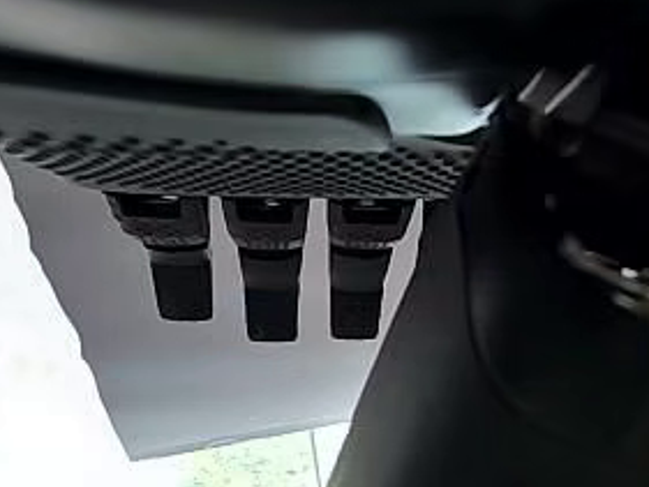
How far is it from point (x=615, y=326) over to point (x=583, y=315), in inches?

0.1

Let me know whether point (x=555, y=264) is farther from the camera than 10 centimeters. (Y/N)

N

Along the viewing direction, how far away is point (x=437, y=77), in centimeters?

6.3

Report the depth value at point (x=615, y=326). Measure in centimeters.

6.2

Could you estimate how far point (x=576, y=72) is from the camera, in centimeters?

6.2

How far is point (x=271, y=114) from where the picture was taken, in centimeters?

6.8

